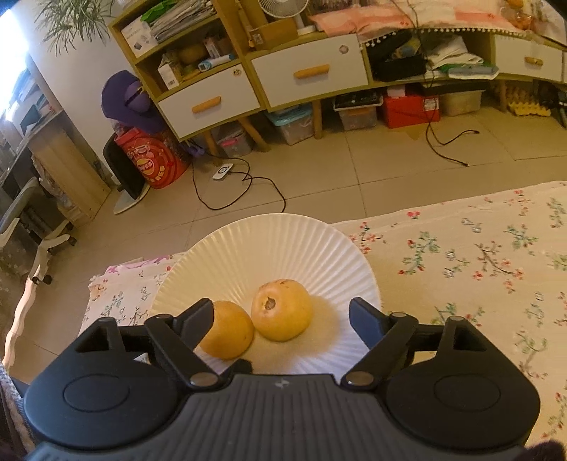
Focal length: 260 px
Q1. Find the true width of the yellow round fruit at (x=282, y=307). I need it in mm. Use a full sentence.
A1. The span of the yellow round fruit at (x=282, y=307) from edge to edge is 49 millimeters.

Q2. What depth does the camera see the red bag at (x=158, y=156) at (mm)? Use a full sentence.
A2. From the viewpoint of this photo, the red bag at (x=158, y=156) is 1083 millimeters away.

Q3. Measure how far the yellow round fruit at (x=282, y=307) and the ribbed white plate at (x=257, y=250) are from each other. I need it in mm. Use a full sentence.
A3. The real-world distance between the yellow round fruit at (x=282, y=307) and the ribbed white plate at (x=257, y=250) is approximately 80 millimeters.

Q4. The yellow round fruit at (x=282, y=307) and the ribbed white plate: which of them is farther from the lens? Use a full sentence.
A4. Between the yellow round fruit at (x=282, y=307) and the ribbed white plate, the greater distance from the camera belongs to the ribbed white plate.

